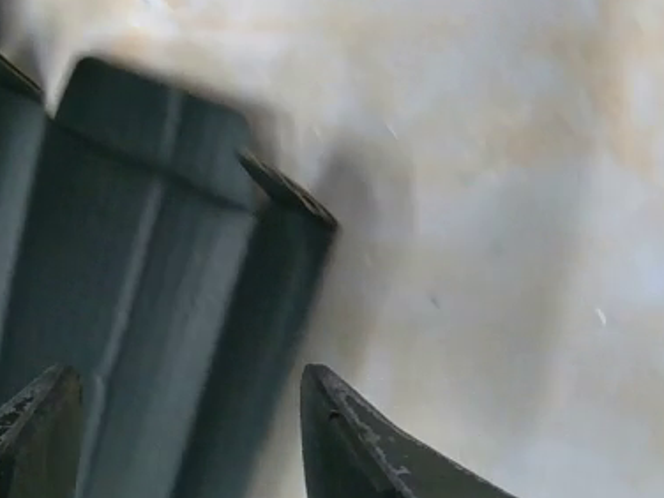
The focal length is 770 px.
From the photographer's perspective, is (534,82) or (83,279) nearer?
(534,82)

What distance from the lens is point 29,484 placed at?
0.093m

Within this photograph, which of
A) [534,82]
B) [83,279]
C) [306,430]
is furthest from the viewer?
[83,279]

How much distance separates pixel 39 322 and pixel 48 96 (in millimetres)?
68

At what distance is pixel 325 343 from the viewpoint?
0.195 m

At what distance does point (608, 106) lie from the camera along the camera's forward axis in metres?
0.166

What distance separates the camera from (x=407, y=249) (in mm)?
185

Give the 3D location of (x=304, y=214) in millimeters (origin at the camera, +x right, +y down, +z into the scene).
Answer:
(-7, -8, 181)

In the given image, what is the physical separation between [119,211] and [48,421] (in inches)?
4.17

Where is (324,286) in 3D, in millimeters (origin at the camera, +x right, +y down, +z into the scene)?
(-3, 10, 194)

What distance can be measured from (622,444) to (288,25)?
0.121 meters

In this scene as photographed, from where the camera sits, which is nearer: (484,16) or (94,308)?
(484,16)

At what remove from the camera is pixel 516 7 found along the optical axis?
0.170m

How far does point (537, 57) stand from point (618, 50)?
0.60 inches

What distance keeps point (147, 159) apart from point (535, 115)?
95 millimetres

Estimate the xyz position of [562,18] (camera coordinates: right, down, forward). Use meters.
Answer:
(0.046, -0.047, 0.167)

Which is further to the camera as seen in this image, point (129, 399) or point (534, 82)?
point (129, 399)

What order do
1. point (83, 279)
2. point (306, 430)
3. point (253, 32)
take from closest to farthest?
point (306, 430)
point (253, 32)
point (83, 279)

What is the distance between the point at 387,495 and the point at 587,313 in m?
0.100

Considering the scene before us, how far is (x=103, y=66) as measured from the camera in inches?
7.88

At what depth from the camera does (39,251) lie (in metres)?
0.219

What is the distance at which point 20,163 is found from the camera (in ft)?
0.722

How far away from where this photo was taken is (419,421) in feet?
0.620
